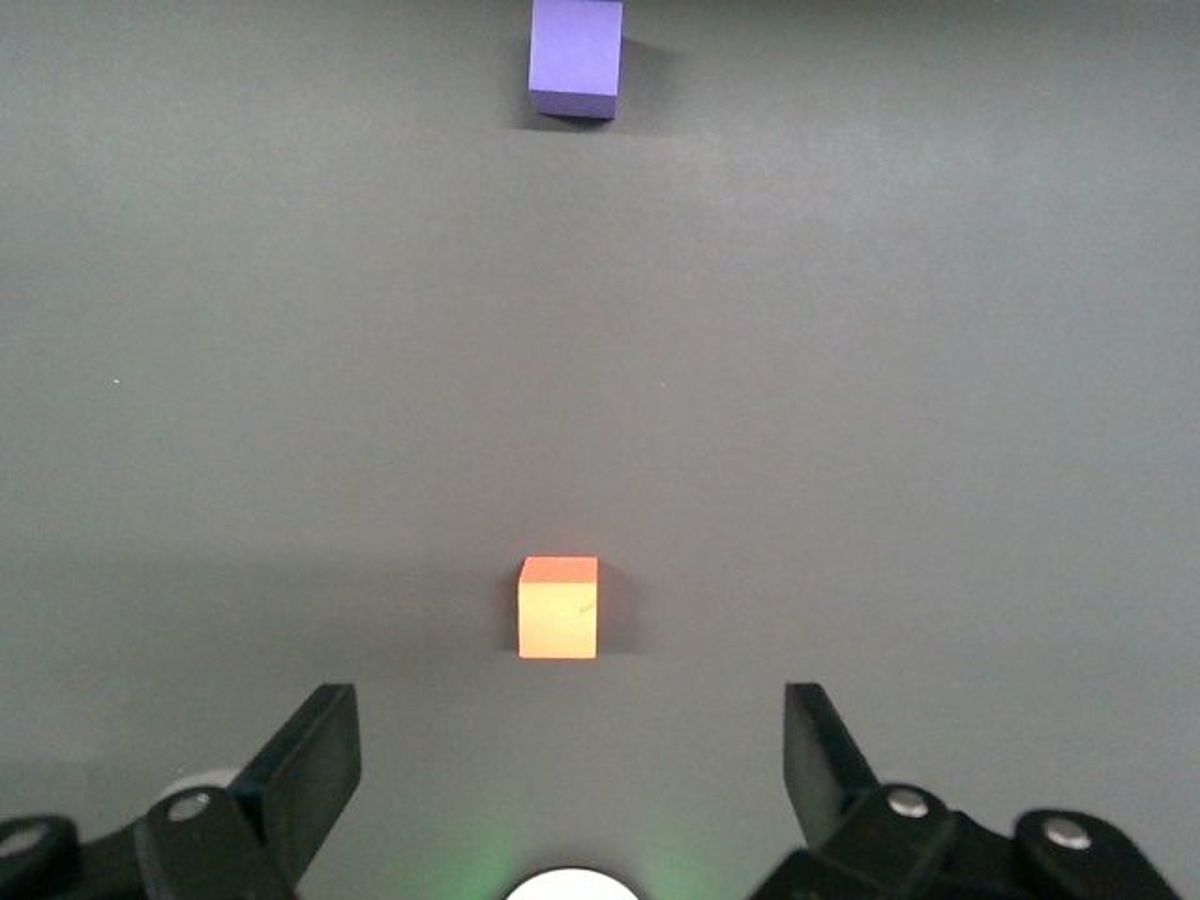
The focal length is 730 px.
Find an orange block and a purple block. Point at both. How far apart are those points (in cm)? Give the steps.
Orange block: pixel (557, 610), depth ~ 55.7 cm
Purple block: pixel (574, 57), depth ~ 48.9 cm
Offset across the image ~ 39.0 cm
Depth offset = 55.7 - 48.9 = 6.8 cm
Straight-line distance = sqrt(offset across the image**2 + depth offset**2) = sqrt(39.0**2 + 6.8**2) = 39.6 cm
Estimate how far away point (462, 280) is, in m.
0.572
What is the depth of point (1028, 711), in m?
0.640
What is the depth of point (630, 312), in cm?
57.8
